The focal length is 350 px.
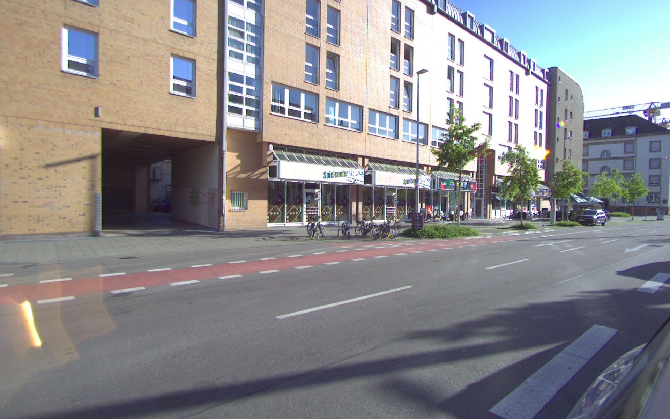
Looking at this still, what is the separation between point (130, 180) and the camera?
29.1m

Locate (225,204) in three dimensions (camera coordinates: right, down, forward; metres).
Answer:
(-5.37, -0.07, 17.64)

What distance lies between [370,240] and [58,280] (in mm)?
11704

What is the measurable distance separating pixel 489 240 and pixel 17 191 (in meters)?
19.1

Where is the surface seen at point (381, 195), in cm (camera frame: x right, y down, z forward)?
(387, -72, 2653)

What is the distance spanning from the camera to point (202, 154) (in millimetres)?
19129

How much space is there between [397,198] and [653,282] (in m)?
21.0

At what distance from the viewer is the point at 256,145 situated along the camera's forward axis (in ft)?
63.4

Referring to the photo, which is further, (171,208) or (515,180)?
(515,180)

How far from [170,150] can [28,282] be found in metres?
16.0

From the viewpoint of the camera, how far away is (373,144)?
24532mm

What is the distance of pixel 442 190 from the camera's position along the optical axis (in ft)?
116

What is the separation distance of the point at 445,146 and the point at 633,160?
7100 cm

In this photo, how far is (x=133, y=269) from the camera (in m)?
8.25

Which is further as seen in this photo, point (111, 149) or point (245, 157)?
point (111, 149)

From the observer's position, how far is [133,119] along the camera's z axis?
14.9 m

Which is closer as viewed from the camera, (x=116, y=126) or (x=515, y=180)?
(x=116, y=126)

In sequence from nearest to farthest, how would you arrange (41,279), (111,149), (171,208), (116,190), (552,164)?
1. (41,279)
2. (111,149)
3. (171,208)
4. (116,190)
5. (552,164)

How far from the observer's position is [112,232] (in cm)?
1469

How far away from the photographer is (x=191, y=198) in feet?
67.4

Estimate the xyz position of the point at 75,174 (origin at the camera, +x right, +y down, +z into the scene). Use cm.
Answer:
(-1000, -118, 1359)

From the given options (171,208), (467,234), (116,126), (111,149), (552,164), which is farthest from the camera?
(552,164)

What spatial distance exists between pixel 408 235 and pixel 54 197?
15.5m
